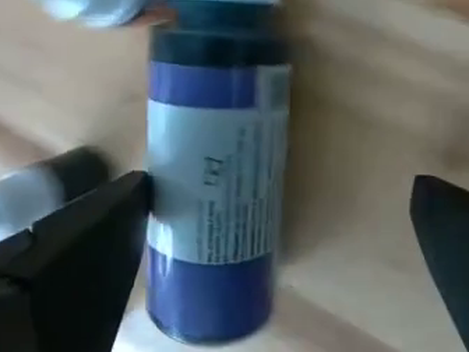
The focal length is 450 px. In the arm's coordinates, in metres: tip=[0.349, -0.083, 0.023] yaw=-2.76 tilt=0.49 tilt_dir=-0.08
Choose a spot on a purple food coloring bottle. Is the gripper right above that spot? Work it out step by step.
Purple food coloring bottle: pixel (211, 144)
Where the gripper would land: (291, 196)
Gap right in the picture ≈ -0.012 m
Gap up in the picture ≈ 0.015 m
Picture right, in the arm's axes = (cos(yaw), sin(yaw)) = (cos(-2.76), sin(-2.76)) = (-0.928, -0.372)
Picture up, in the arm's axes = (-sin(yaw), cos(yaw)) = (0.372, -0.928)
Move = gap right * picture right + gap up * picture up = -0.012 * (-0.928, -0.372) + 0.015 * (0.372, -0.928) = (0.017, -0.009) m
Goal = tip + move = (0.349, -0.083) + (0.017, -0.009) = (0.366, -0.092) m
Distance to move = sqrt(0.017^2 + (-0.009)^2) = 0.019 m
Lined up (within 0.02 m)? 0.019 < 0.02, so yes
